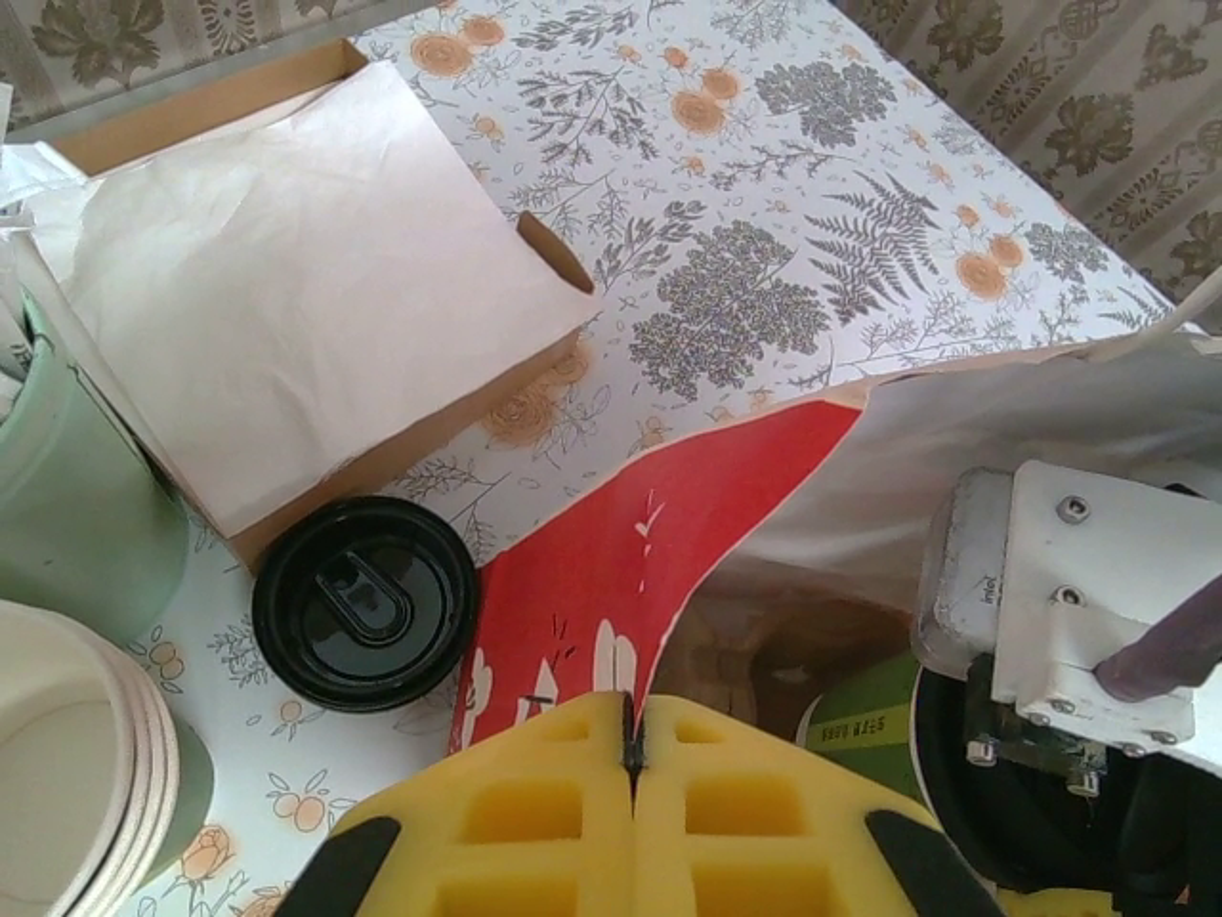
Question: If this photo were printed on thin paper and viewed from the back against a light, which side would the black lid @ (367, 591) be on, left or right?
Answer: right

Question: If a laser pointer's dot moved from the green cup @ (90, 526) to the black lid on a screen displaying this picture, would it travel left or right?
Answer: right

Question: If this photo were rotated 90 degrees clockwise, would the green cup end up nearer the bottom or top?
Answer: top

